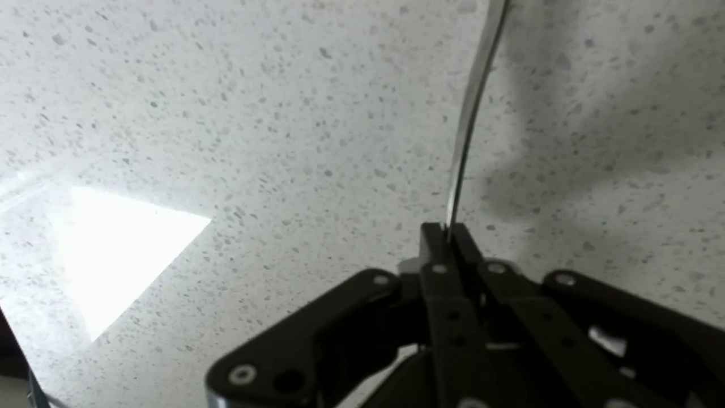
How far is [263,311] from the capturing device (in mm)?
243

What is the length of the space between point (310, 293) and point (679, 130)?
177mm

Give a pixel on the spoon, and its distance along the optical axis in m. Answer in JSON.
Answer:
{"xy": [473, 102], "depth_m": 0.154}

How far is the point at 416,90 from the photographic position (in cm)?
15.7

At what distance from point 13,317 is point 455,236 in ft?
1.100

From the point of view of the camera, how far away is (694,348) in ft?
0.305

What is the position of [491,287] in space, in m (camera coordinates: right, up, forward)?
(0.035, -0.023, 0.117)

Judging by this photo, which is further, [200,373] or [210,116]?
[200,373]

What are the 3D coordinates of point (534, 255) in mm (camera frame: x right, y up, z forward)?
(75, -22, 184)

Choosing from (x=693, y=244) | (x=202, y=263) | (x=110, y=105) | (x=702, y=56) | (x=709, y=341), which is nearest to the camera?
(x=709, y=341)

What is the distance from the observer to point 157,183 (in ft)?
0.682

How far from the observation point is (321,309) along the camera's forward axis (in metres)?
0.106

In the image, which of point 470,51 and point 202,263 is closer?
point 470,51

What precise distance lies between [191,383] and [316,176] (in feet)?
0.691

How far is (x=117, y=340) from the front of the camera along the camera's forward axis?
291 mm

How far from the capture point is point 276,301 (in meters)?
0.235

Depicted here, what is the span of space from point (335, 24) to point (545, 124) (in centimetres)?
8.5

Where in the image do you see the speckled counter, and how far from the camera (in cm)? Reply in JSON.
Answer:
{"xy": [255, 114], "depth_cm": 17.6}

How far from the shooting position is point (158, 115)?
0.187m
